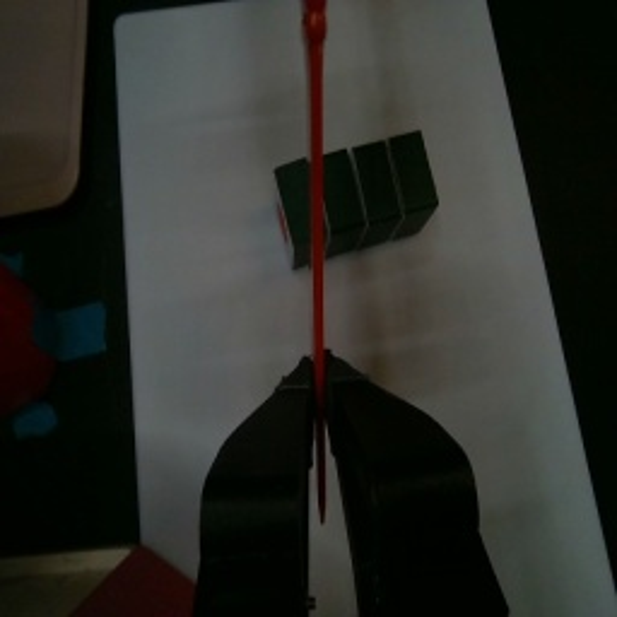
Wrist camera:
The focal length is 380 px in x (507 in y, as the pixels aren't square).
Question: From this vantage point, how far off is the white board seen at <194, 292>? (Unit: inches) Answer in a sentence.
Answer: In this image, the depth of the white board seen at <194, 292> is roughly 9.7 in.

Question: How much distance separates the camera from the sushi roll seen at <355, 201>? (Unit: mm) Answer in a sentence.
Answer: In camera coordinates, the sushi roll seen at <355, 201> has a depth of 221 mm.

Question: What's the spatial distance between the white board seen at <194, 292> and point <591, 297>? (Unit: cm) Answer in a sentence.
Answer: Point <591, 297> lies at a distance from the white board seen at <194, 292> of about 27.9 cm.

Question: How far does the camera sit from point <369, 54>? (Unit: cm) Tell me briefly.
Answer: The camera sees point <369, 54> at a depth of 28.2 cm.

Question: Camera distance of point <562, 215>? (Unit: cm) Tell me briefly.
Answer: Point <562, 215> lies at roughly 27.7 cm from the camera.

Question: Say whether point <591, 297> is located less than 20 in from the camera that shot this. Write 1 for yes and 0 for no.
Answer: 1

